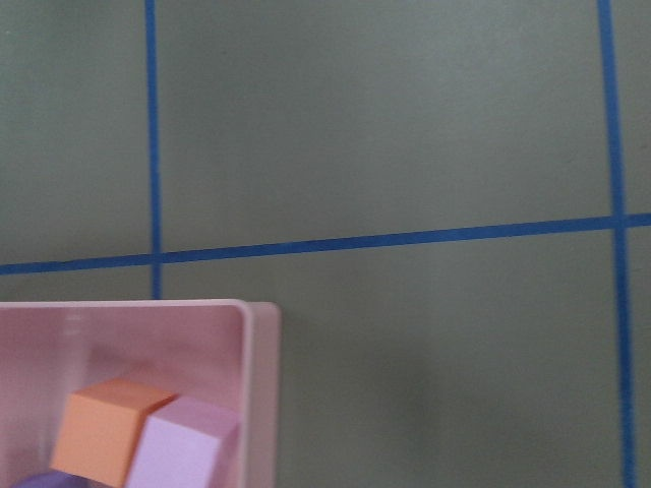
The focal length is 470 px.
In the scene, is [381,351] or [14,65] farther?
[14,65]

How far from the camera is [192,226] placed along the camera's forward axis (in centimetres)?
43.4

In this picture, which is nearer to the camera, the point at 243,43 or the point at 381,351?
the point at 381,351

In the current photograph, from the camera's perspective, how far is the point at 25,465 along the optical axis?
45.0 cm

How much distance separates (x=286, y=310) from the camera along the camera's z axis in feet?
1.352

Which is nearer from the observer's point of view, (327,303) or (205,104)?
(327,303)

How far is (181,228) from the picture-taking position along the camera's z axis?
43.6 cm

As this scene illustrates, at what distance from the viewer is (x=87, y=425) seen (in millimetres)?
366

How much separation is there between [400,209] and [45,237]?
1.139 feet

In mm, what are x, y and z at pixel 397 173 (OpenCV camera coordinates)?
(61, -59, 400)

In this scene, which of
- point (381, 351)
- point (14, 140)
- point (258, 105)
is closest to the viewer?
point (381, 351)

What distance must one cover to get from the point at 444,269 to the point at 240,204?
0.188 meters

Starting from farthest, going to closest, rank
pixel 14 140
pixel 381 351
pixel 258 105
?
pixel 14 140 → pixel 258 105 → pixel 381 351

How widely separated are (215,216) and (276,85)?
131 millimetres

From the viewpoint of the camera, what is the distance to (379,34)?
1.340ft

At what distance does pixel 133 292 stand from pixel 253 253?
12.4 cm

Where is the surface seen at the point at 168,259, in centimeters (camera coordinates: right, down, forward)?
(-14.7, 1.6, 43.7)

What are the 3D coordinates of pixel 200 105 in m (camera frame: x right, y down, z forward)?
(-0.116, -0.128, 0.438)

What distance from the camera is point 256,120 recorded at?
1.400 feet

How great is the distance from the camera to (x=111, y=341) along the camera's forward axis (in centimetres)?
44.0

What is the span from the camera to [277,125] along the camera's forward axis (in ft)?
1.387

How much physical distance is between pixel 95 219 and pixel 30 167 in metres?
0.093

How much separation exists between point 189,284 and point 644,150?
1.297ft
